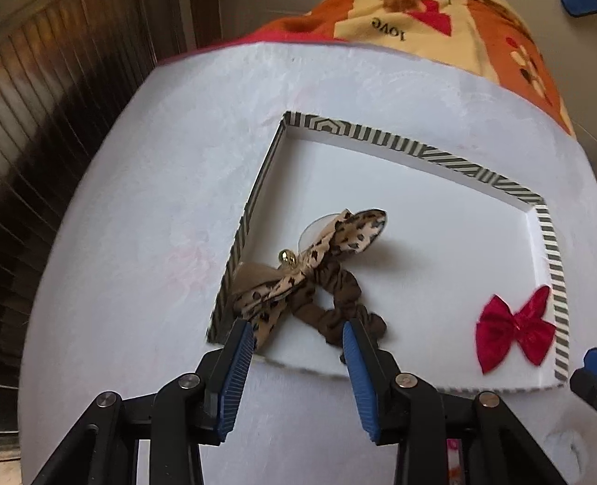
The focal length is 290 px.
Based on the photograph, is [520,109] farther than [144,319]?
Yes

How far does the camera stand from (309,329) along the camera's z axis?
203 millimetres

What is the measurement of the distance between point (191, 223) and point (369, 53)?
11.72 inches

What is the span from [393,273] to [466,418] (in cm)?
17.6

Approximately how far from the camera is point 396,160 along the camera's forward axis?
284 millimetres

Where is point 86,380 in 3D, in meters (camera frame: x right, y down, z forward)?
(-0.176, 0.111, 0.166)

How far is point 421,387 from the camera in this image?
0.070 meters

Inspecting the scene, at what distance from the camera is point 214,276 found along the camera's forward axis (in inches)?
8.63

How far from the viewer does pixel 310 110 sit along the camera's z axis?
0.955ft

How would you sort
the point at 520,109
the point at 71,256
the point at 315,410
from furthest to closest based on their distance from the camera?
the point at 520,109, the point at 71,256, the point at 315,410

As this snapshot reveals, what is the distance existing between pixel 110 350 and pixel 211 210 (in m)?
0.151

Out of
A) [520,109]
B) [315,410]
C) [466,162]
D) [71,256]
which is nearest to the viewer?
[315,410]

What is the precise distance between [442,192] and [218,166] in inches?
9.28

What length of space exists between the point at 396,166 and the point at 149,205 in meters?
0.252

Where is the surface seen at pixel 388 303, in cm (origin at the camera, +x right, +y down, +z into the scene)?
(7.3, 4.9, 21.9)

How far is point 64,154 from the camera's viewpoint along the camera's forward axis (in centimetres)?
29.6

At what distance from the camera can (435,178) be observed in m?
0.285

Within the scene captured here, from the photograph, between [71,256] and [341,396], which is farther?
[71,256]

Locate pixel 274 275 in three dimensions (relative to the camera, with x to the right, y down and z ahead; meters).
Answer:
(-0.017, 0.024, 0.206)

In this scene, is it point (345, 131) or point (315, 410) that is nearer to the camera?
point (315, 410)

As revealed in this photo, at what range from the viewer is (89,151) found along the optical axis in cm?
34.9

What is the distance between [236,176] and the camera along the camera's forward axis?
0.866 ft

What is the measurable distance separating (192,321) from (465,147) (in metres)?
0.345
